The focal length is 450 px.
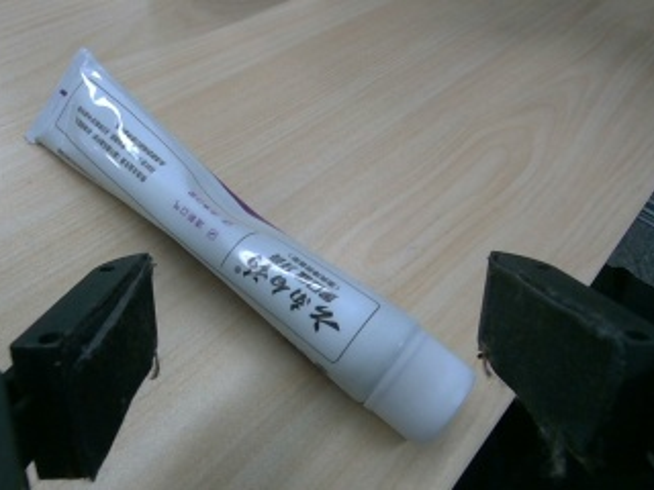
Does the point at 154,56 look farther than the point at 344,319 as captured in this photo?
Yes

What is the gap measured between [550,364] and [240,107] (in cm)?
18.1

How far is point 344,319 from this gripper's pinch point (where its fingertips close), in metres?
0.018

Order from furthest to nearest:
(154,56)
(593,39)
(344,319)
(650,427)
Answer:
1. (593,39)
2. (154,56)
3. (344,319)
4. (650,427)

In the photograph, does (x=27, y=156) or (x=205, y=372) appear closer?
(x=205, y=372)

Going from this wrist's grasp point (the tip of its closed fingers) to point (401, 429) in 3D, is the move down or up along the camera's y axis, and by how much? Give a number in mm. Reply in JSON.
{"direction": "down", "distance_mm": 45}

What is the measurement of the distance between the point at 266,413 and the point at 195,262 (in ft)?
0.197

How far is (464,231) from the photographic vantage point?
189 mm

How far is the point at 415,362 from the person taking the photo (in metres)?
0.123

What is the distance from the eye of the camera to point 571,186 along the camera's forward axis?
0.713ft

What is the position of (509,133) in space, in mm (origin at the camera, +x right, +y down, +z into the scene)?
(92, -57, 235)

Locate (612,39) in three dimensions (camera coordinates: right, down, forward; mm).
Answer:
(189, -137, 315)

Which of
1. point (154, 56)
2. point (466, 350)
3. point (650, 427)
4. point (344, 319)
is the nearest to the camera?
point (650, 427)

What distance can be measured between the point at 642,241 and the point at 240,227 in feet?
4.192

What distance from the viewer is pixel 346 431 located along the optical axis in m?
0.133

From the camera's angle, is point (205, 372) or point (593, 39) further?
point (593, 39)

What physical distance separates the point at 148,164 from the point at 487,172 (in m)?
0.151

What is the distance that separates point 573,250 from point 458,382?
10.1 centimetres

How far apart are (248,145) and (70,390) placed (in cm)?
15.4

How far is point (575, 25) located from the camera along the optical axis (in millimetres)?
320

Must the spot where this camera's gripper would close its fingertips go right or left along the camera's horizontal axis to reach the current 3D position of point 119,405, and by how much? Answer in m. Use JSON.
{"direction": "left", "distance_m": 0.036}

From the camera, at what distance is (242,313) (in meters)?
0.151

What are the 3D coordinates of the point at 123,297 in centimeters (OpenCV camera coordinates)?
(-3.8, 1.0, 7.9)

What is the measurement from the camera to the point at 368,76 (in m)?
0.247

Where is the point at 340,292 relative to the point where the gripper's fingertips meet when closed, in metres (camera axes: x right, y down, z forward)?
(0.005, 0.006, 0.015)

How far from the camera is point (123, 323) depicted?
0.077 metres

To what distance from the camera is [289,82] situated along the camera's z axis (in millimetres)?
233
